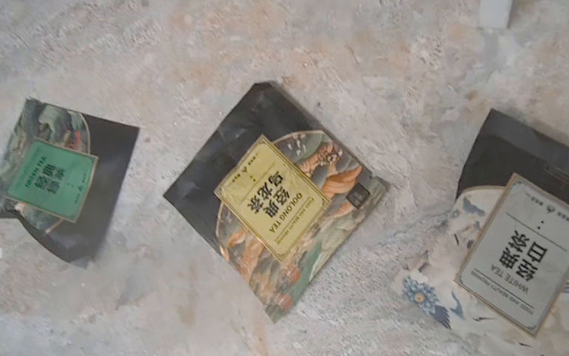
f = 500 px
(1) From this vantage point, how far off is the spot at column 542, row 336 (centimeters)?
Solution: 19.1 cm
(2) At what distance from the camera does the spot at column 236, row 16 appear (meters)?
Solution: 0.281 m
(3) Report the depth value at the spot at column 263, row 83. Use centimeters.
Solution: 26.1 cm
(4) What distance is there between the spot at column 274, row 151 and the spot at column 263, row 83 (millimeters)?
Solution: 35 mm
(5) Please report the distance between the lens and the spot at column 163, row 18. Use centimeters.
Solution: 30.1 cm
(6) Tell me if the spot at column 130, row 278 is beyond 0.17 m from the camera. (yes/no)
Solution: Yes
